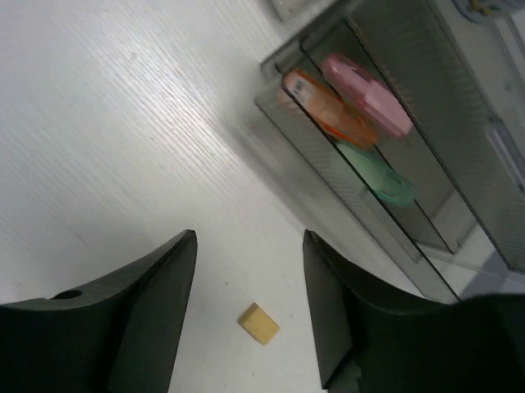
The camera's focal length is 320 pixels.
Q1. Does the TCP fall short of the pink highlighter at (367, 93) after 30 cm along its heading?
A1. no

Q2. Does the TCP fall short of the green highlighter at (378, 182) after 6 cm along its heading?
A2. yes

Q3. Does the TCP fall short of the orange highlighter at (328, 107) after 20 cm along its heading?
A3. no

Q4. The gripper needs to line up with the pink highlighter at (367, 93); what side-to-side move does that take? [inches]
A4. right by 3.2 in

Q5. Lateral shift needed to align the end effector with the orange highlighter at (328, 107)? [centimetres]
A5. right by 5.1 cm

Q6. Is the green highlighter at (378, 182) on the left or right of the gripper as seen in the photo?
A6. right

